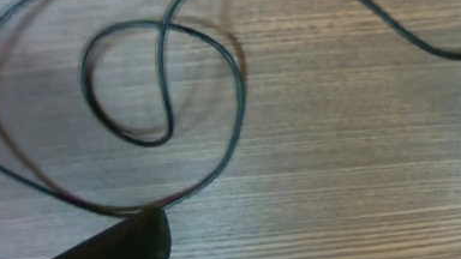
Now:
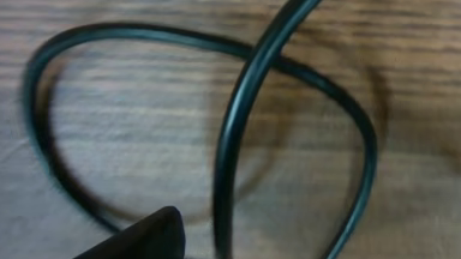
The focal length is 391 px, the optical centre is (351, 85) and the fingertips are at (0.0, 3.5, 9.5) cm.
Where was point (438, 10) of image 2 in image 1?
[251, 5]
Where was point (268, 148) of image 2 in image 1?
[192, 80]
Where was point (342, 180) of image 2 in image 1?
[230, 92]
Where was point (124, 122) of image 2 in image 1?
[125, 76]
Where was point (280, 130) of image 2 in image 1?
[196, 70]
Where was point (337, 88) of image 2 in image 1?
[209, 38]
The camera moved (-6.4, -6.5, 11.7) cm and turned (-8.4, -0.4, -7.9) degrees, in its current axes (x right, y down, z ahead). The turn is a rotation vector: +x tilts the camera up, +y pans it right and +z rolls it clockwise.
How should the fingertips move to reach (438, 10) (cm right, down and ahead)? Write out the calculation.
Match in image 1: (251, 5)
Lens distortion: small
With the camera's turn undone = (251, 5) rotated by (8.4, 0.4, 7.9) degrees = (266, -70)
Parallax in x = 266 - 438 = -172 px
Pixels from centre = 266 - 351 = -85 px
Depth = (focal length * move right - pixels from centre * move ahead) / parallax = (391 * (-6.4) - (-85) * 11.7) / (-172) = (-2502.4 - (-994.5)) / (-172) = -1507.9 / (-172) = 8.8 cm
Right of the camera = (x - centre x) * depth / focal length = (438 - 351) * 8.8 / 391 = 2.0 cm
Down from the camera = (y - centre y) * depth / focal length = (10 - 85) * 8.8 / 391 = -1.7 cm
Offset = (right, down, depth) - fingertips = (2.0, -1.7, 8.8) - (0.0, 3.5, 9.5) = (2.0, -5.2, -0.7) cm
Is that point where the fingertips would close? no
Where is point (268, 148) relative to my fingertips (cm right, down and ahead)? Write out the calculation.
Match in image 1: (192, 80)
Lens distortion: small
With the camera's turn undone = (192, 80) rotated by (8.4, 0.4, 7.9) degrees = (199, 0)
Parallax in y = 0 - 148 = -148 px
Pixels from centre = 0 - 85 = -85 px
Depth = (focal length * move down - pixels from centre * move ahead) / parallax = (391 * (-6.5) - (-85) * 11.7) / (-148) = (-2541.5 - (-994.5)) / (-148) = -1547 / (-148) = 10.5 cm
Right of the camera = (x - centre x) * depth / focal length = (268 - 351) * 10.5 / 391 = -2.2 cm
Down from the camera = (y - centre y) * depth / focal length = (148 - 85) * 10.5 / 391 = 1.7 cm
Offset = (right, down, depth) - fingertips = (-2.2, 1.7, 10.5) - (0.0, 3.5, 9.5) = (-2.2, -1.8, 1.0) cm
Is that point where the fingertips would close? no
